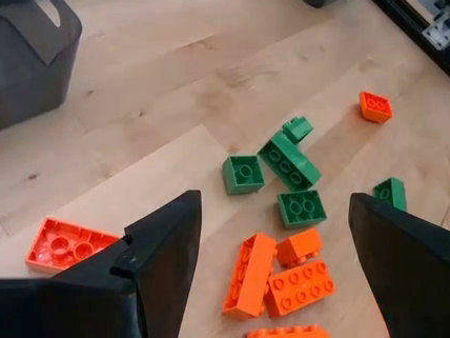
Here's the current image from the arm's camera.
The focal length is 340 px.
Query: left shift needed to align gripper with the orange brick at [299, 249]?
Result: No
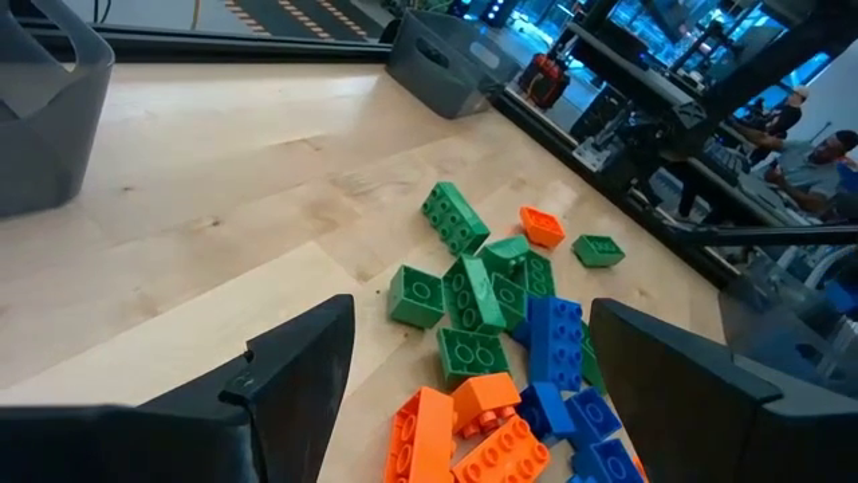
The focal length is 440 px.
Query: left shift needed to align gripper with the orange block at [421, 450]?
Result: Yes
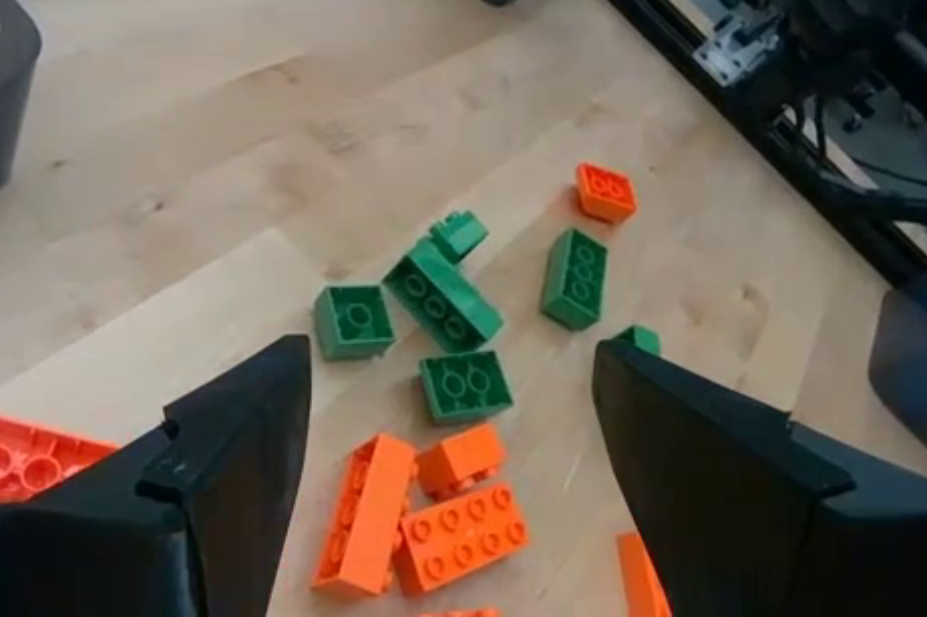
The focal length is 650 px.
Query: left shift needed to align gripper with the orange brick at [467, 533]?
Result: No
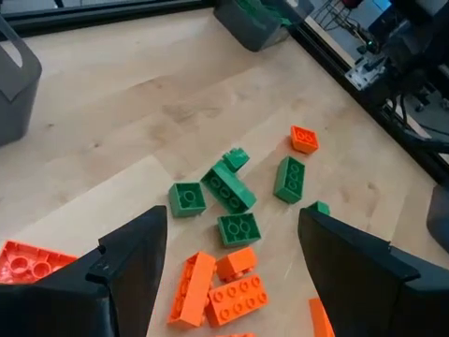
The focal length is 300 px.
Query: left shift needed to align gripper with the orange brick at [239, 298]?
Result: No
